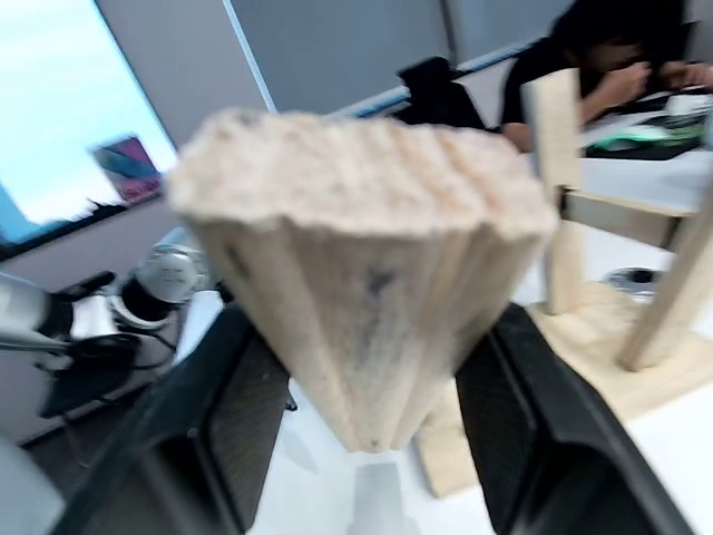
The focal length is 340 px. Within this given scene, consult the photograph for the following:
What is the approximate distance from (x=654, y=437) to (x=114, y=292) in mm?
488

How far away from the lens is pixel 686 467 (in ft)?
0.687

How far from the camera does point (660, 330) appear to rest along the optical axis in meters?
0.235

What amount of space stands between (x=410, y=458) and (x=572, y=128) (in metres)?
0.310

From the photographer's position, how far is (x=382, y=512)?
0.254m

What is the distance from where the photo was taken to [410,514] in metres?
0.245

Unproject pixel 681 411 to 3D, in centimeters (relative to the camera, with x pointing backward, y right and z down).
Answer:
(-23.8, 22.9, 9.0)

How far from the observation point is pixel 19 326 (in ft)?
1.036

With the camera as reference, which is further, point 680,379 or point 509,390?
point 680,379

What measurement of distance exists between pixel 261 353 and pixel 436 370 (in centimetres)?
3.8

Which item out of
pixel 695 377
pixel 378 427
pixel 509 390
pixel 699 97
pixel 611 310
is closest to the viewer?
pixel 509 390

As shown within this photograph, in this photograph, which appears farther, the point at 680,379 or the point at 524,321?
the point at 680,379

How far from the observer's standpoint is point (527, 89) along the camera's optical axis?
27.7 centimetres

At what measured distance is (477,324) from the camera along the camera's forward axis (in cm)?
6.2

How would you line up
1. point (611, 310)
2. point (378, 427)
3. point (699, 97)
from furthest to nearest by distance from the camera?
1. point (699, 97)
2. point (611, 310)
3. point (378, 427)

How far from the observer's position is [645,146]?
0.688m

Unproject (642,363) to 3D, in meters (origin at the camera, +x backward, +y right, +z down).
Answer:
(-0.259, 0.216, 0.060)

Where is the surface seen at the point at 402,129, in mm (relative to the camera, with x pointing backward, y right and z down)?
(-62, 8, -28)

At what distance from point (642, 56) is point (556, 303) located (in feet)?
3.253

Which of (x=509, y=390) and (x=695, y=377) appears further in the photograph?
(x=695, y=377)

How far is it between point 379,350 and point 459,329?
0.015 m

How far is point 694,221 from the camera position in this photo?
0.619 ft

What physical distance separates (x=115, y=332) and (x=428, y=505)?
0.343 m
